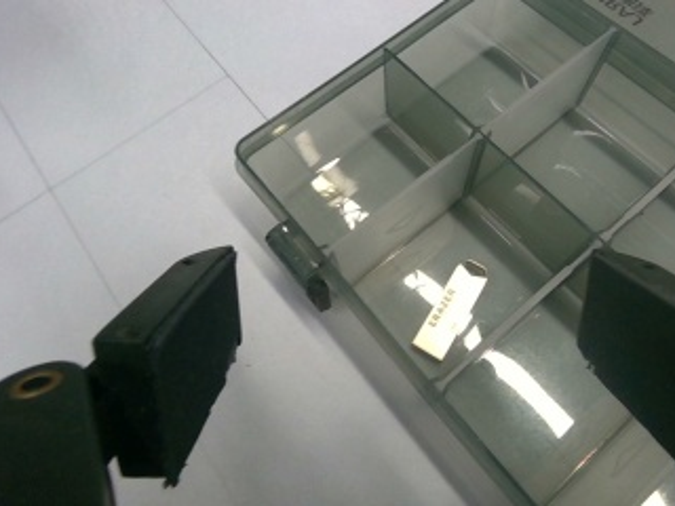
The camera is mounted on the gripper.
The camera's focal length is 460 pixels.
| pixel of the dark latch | [304, 262] |
